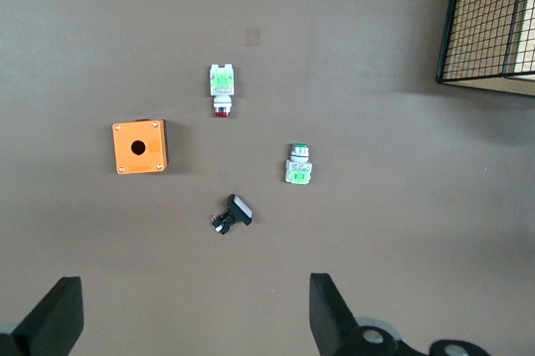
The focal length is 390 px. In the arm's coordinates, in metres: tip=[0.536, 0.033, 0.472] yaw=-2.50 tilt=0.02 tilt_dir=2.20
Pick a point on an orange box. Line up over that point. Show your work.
Orange box: pixel (138, 139)
Spot straight below the gripper: (217, 145)
Offset right in the picture ≈ -0.116 m
Offset up in the picture ≈ 0.020 m
Picture right, in the arm's axes = (cos(yaw), sin(yaw)) = (cos(-2.50), sin(-2.50)) = (-0.801, -0.598)
Picture up, in the arm's axes = (-sin(yaw), cos(yaw)) = (0.598, -0.801)
Move = offset right × picture right + offset up × picture up = -0.116 × (-0.801, -0.598) + 0.020 × (0.598, -0.801) = (0.105, 0.053) m
New position = tip + move = (0.536, 0.033) + (0.105, 0.053) = (0.641, 0.086) m
Length of the move = √(0.105² + 0.053²) = 0.118 m
Already lined up (within 0.02 m)? 0.118 ≥ 0.02, so no
